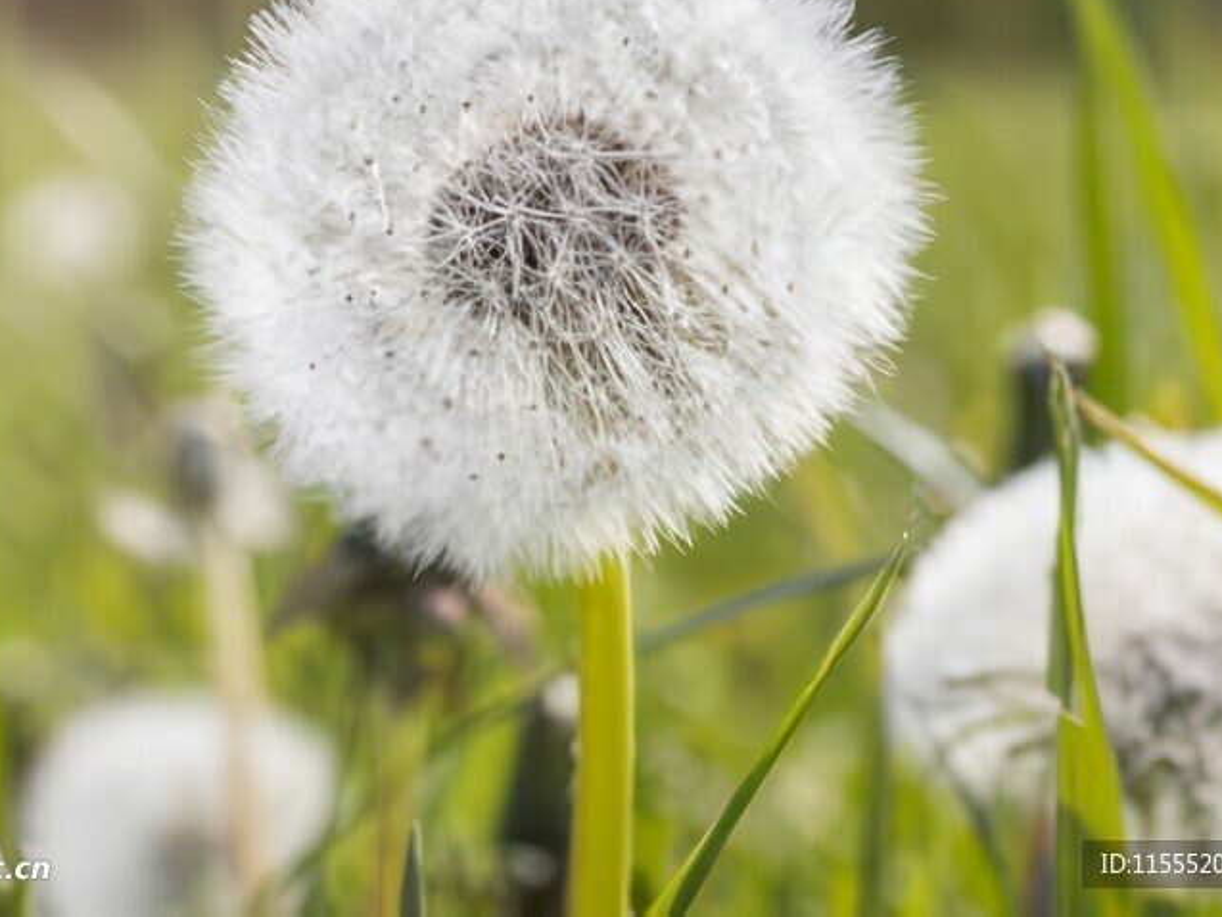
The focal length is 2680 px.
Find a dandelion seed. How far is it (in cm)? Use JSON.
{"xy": [551, 219], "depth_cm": 15.9}
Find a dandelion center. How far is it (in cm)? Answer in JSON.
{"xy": [566, 252], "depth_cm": 15.8}
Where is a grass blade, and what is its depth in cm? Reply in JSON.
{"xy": [1109, 73], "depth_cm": 23.1}
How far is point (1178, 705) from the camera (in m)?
0.185
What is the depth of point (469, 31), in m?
0.161
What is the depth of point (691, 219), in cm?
16.0
